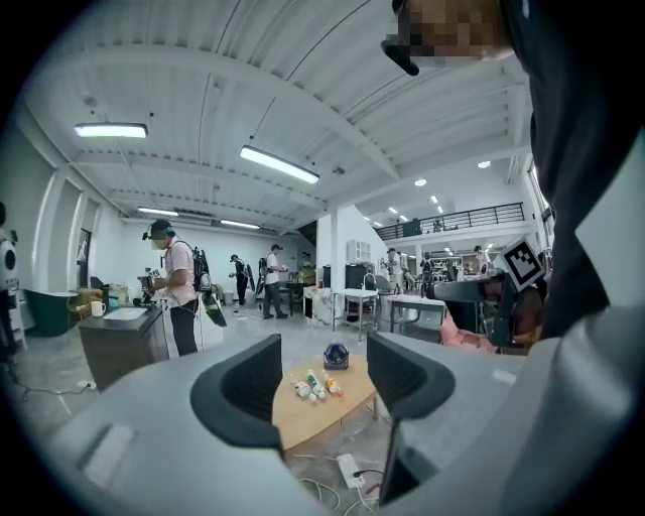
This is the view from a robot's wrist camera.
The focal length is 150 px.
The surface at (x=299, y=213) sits 442.0 cm from the camera.
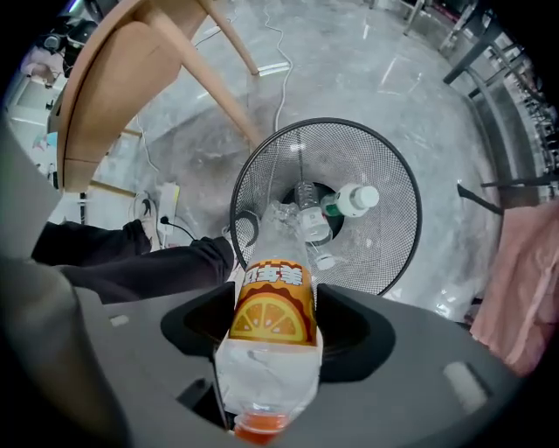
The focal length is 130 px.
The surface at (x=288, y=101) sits 38.1 cm from the camera.
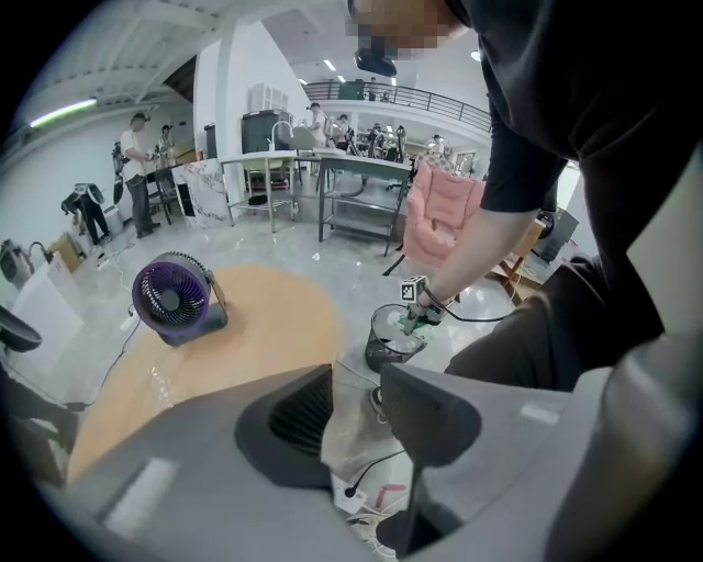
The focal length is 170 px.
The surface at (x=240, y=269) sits 46.4 cm from the camera.
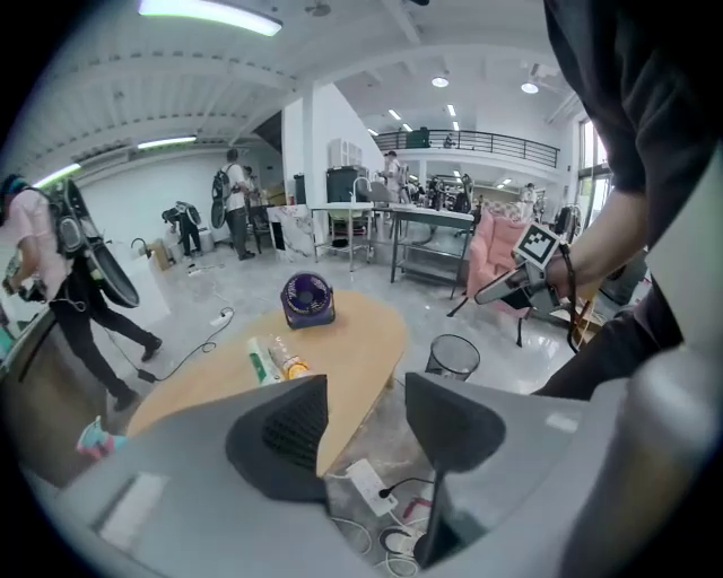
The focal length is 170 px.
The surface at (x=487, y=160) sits 438.7 cm from the camera.
